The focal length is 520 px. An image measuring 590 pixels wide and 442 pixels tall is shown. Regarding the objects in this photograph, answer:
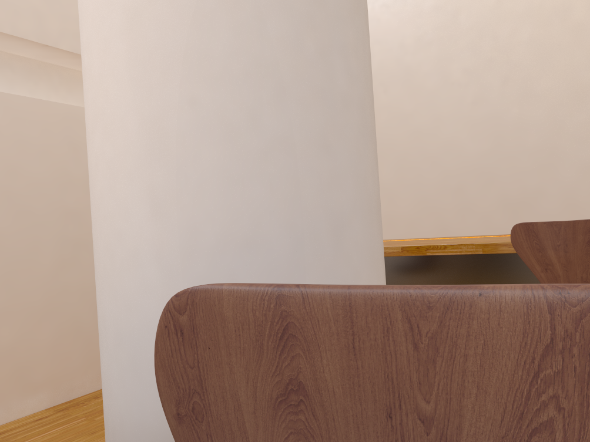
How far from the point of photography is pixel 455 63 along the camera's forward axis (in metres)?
4.75

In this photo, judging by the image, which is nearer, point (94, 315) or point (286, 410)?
point (286, 410)

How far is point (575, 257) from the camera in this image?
1.86 m

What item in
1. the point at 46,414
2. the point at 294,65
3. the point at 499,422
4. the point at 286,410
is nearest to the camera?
the point at 499,422

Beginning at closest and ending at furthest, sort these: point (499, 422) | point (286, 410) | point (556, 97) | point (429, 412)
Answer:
1. point (499, 422)
2. point (429, 412)
3. point (286, 410)
4. point (556, 97)

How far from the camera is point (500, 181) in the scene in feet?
15.0

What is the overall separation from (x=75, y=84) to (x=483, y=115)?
341cm

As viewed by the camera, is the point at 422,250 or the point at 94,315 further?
the point at 94,315

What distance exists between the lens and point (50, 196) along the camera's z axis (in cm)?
238

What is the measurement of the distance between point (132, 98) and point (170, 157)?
3.5 inches

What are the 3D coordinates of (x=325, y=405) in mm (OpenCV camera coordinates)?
(22, 131, 368)

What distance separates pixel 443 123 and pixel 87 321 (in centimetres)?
360

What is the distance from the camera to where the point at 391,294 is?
0.35 metres

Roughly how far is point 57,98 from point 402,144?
3.26 metres

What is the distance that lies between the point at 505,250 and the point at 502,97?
2.81 metres

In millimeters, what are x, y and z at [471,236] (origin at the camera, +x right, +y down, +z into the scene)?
(973, 88, 2878)

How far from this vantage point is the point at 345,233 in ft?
2.12

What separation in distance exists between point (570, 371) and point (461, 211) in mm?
4681

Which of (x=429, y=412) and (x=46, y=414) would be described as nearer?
(x=429, y=412)

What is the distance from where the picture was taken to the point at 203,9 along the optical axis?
592 millimetres

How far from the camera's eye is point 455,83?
476cm

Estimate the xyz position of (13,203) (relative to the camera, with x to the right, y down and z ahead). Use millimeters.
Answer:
(-1202, -75, 2226)

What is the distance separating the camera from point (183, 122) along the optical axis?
594 millimetres
